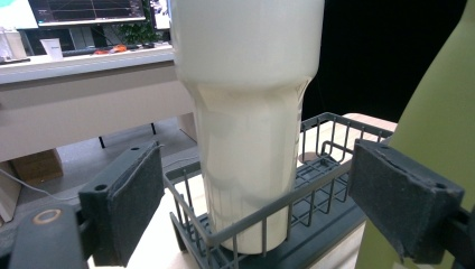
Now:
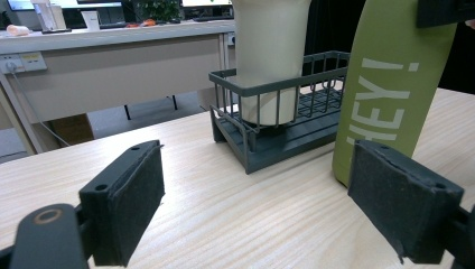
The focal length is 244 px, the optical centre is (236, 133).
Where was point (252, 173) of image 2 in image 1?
out of view
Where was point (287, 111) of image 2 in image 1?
[277, 233]
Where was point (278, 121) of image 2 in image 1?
[265, 248]
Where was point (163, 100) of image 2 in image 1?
[140, 125]
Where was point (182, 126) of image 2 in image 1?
hidden
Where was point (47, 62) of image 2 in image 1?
[2, 96]
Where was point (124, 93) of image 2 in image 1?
[94, 125]
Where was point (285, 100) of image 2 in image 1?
[273, 222]
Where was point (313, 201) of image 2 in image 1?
out of view
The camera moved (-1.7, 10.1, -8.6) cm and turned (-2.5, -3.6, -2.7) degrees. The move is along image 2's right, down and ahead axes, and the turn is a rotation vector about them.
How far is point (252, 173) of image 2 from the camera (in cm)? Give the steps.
Match in image 1: out of view, so can't triangulate
Estimated depth: about 28.9 cm
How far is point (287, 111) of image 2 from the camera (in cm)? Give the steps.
Match in image 1: (277, 233)
Lens distortion: small
Corrected for the turn = (277, 233) rotated by (2.5, 3.6, 2.7) degrees = (288, 224)
Shift in y = 224 - 111 = 113 px
Pixels from centre = 224 - 133 = 91 px
Depth = (focal length * move down - pixels from centre * move ahead) / shift = (244 * 10.1 - 91 * (-8.6)) / 113 = (2464.4 - (-782.6)) / 113 = 3247 / 113 = 28.7 cm
